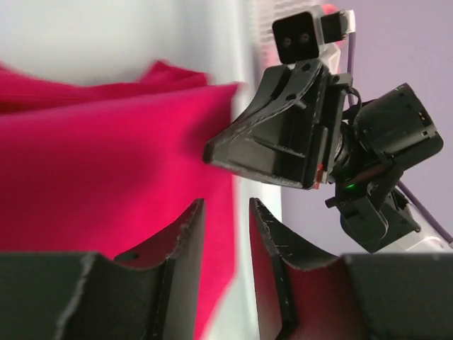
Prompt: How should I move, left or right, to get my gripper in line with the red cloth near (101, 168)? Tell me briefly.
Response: Left, no doubt.

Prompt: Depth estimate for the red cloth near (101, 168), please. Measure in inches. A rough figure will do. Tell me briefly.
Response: It's 6 inches away.

